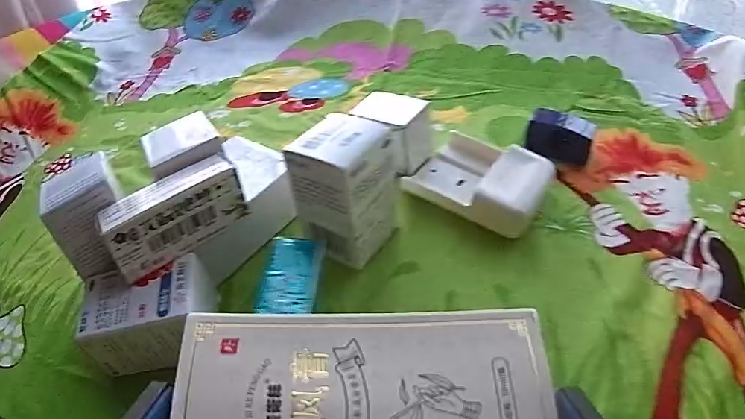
> Left or right: which way does the green cartoon cloth at (717, 280) travel to reach the barcode carton at (341, 166) in this shot?
left
> Which side of the image would the green cartoon cloth at (717, 280) move toward on its way to the white box at (130, 327), the left or the right?
left
> Is the barcode carton at (341, 166) too wide for gripper fingers that max out at 3 cm? Return a boolean.
true
> To get to the barcode carton at (341, 166), what vertical direction in the photo does the white box at (130, 327) need to move in?
up
